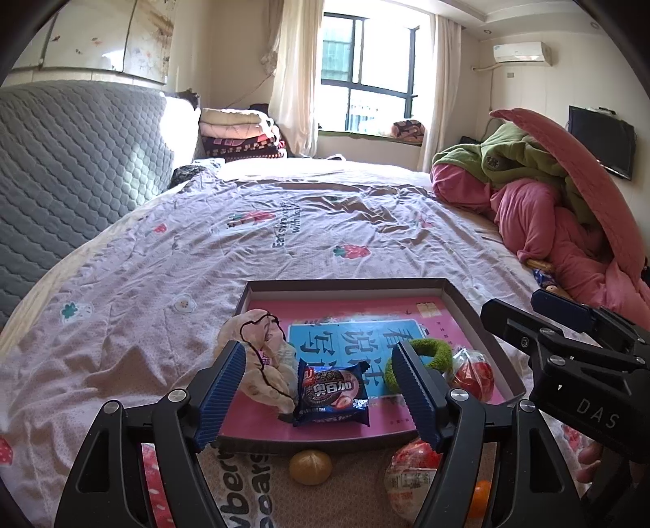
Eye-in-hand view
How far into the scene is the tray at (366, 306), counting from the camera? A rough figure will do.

It's 0.35 m away.

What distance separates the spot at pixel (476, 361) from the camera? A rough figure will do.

0.19 m from the camera.

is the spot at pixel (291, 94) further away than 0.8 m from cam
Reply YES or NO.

YES

